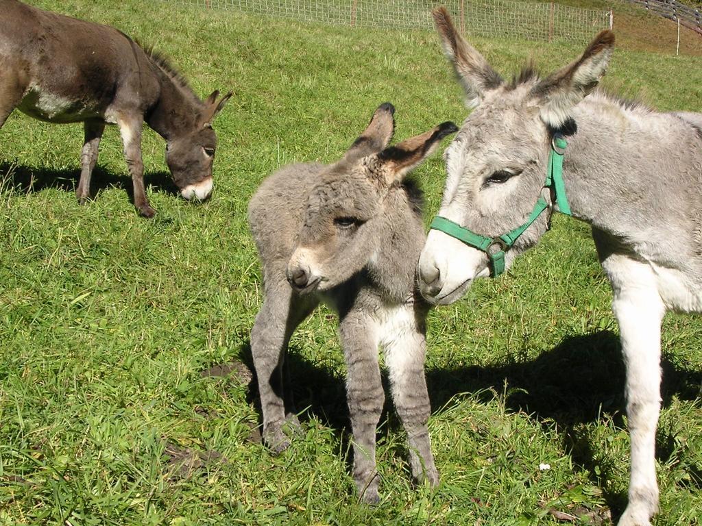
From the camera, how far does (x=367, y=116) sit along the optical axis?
1064 cm

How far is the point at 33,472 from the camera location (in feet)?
9.52

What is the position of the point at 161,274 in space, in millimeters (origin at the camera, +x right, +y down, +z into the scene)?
(-1454, 87, 4992)

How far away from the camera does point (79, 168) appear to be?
7.51 m

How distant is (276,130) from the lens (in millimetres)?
9430

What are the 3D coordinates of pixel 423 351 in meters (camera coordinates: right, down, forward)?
(0.37, 0.46, 3.37)

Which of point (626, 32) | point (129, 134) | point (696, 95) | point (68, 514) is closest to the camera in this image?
point (68, 514)

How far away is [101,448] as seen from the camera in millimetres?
3107

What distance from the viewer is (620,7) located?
130 ft

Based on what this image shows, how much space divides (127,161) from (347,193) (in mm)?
4576

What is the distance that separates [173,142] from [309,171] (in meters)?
4.18

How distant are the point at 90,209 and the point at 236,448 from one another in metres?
3.52

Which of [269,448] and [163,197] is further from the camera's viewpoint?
[163,197]

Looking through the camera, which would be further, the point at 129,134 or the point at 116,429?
the point at 129,134

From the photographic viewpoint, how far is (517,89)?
10.1ft

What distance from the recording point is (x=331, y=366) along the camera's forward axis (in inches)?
172

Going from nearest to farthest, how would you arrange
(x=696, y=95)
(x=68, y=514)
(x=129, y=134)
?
(x=68, y=514)
(x=129, y=134)
(x=696, y=95)

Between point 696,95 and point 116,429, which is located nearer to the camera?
point 116,429

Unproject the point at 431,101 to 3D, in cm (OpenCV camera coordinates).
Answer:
(152, -306, 1232)

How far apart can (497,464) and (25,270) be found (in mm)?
3447

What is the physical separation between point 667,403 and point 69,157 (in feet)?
22.1

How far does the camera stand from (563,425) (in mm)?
3920

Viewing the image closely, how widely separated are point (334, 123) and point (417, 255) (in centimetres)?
702
